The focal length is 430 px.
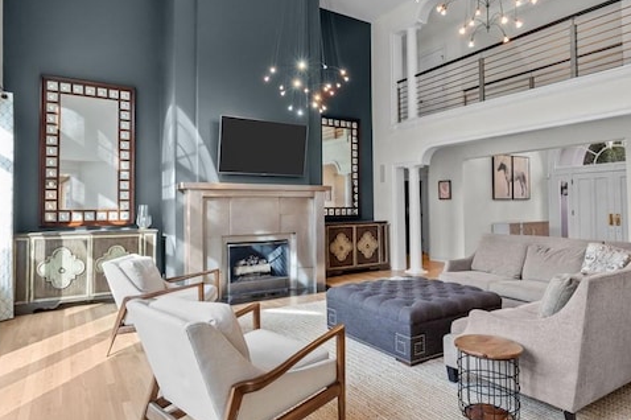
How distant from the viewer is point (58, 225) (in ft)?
18.5

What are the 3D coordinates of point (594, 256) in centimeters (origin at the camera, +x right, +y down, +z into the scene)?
(267, 45, 408)

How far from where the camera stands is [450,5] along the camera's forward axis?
323 inches

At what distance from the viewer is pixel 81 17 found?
582 centimetres

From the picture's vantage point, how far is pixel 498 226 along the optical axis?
29.9 feet

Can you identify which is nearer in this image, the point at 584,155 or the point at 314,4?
the point at 314,4

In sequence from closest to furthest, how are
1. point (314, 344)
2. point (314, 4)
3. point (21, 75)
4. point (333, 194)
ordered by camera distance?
point (314, 344) < point (21, 75) < point (314, 4) < point (333, 194)

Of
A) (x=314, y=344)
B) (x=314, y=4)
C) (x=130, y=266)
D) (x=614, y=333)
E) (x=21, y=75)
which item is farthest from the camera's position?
(x=314, y=4)

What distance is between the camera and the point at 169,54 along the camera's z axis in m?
5.93

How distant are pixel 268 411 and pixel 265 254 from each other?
455 centimetres

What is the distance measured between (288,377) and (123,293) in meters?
2.52

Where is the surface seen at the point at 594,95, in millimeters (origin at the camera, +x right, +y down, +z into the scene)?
(3344, -1369, 5066)

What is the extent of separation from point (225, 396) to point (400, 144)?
6.75 meters

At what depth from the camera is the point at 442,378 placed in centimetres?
315

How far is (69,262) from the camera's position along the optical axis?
5328 mm

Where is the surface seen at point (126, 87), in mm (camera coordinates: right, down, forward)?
(-2721, -1756, 6095)

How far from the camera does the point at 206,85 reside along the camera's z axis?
590 cm

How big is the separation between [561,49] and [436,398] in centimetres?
773

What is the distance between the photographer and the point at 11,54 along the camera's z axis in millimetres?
5390

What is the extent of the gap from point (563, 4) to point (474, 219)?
14.4 ft

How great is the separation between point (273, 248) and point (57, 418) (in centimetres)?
406

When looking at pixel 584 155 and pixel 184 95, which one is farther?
pixel 584 155

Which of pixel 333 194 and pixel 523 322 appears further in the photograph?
pixel 333 194
